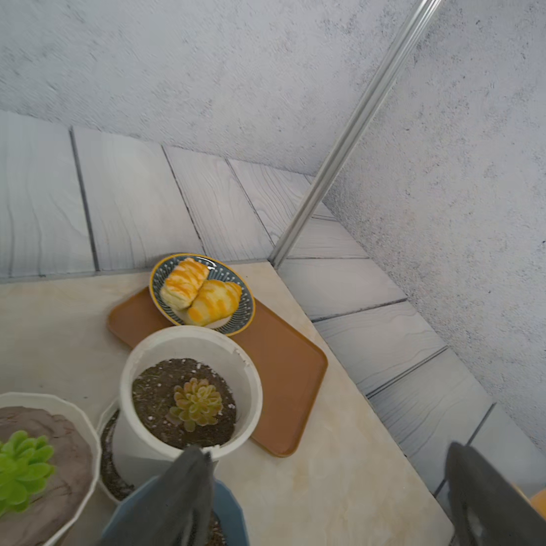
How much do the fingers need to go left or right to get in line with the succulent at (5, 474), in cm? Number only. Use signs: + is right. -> -25.6
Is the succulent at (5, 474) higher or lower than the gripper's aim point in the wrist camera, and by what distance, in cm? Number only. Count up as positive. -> -17.5
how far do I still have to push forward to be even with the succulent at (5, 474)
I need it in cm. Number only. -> 10.8
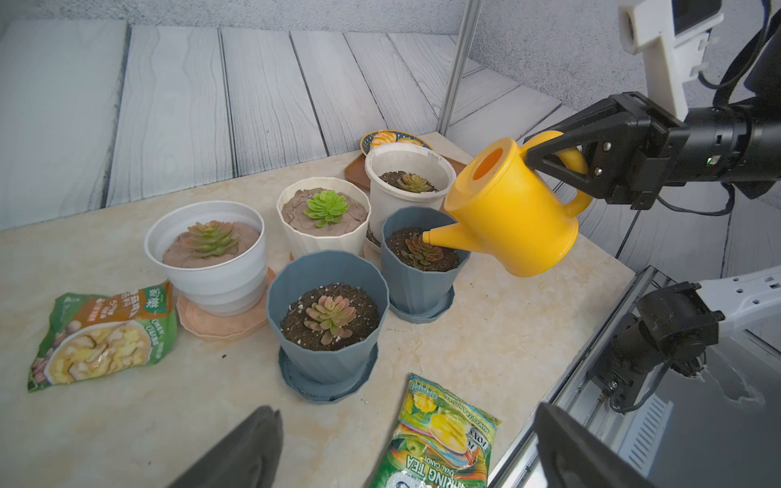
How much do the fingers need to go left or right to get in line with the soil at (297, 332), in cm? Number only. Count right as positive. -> -12.5
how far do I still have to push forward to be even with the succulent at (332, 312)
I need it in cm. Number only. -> 21.3
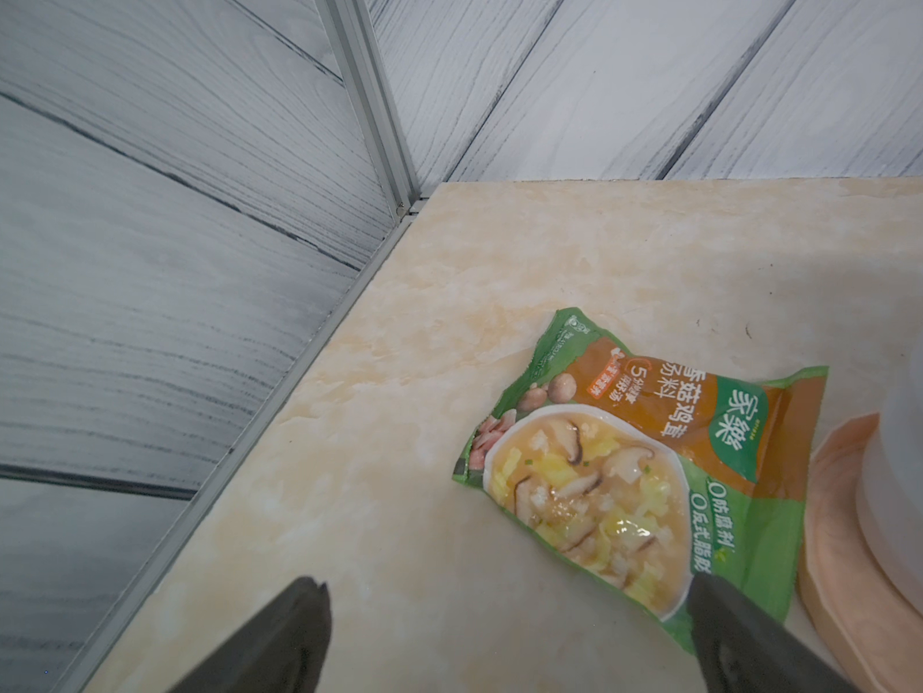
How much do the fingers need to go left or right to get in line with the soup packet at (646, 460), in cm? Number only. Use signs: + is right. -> +6.9
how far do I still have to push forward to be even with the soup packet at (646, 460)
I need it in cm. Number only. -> 7.8
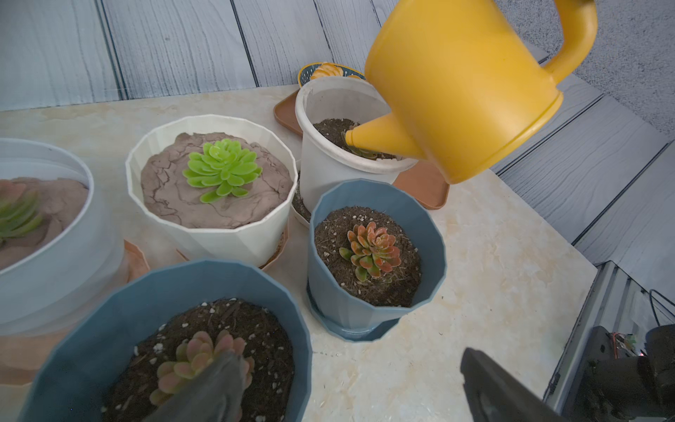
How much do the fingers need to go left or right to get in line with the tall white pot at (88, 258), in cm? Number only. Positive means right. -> -19.2
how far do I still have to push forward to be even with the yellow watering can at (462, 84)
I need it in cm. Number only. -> 11.2
